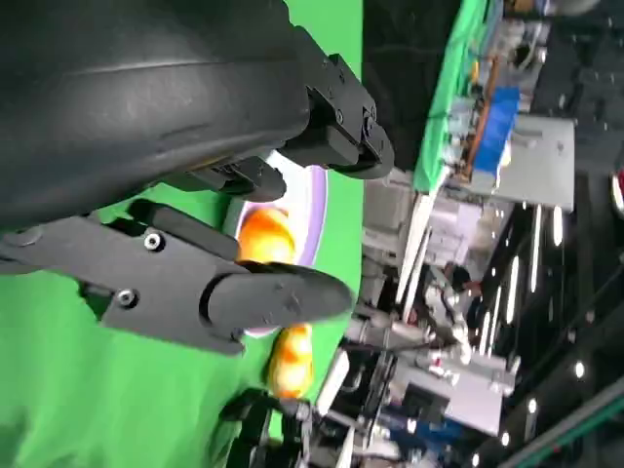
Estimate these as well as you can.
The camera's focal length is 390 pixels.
For my depth test, please say which of the spot at pixel <577, 357> and the spot at pixel <468, 146> is the farther object. Answer in a sentence. -> My answer is the spot at pixel <577, 357>.
Need the closer of the spot at pixel <139, 451> and the spot at pixel <526, 341> to the camera. Tell me briefly. -> The spot at pixel <139, 451>.
How much greater is the camera distance to the spot at pixel <571, 95> than to the spot at pixel <417, 142> in metres? Tell me briefly. -> 1.00 meters farther.
What's the camera's distance to the spot at pixel <538, 273> in metres? Answer in a sentence. -> It's roughly 5.28 meters from the lens.
